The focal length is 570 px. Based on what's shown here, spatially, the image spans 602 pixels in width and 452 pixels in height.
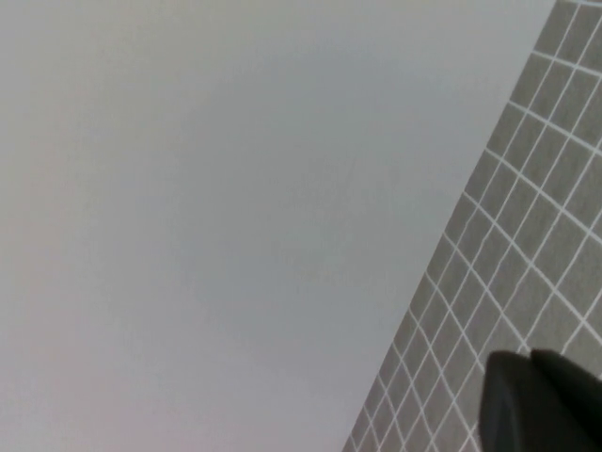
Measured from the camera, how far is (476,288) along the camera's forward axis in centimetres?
50.6

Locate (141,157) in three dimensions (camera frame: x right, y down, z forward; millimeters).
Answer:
(-147, -75, 534)

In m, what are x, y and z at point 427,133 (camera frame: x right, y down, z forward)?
(0.127, -0.104, 0.568)

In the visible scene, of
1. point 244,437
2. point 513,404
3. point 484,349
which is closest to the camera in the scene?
point 513,404

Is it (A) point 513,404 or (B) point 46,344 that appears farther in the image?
(B) point 46,344

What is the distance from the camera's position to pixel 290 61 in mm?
526

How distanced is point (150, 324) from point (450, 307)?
0.30 metres

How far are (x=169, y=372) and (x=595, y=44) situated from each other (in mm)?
502

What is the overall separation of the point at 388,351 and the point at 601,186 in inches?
12.57

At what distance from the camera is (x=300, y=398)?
0.65 m

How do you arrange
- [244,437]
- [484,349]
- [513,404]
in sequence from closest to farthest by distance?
[513,404] → [484,349] → [244,437]

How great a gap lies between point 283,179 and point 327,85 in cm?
9.9

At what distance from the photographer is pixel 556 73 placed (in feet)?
1.61

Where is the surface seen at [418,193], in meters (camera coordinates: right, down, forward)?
(0.123, -0.046, 0.591)

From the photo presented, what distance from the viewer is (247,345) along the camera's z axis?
620 mm

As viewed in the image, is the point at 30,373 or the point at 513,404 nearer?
the point at 513,404

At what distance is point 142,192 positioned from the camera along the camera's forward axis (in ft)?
1.79

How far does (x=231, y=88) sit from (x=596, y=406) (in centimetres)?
47.7

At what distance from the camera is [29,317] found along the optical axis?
0.57 metres

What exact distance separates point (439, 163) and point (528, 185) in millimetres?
116

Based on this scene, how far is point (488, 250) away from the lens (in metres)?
0.51

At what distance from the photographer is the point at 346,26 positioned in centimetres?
52.4
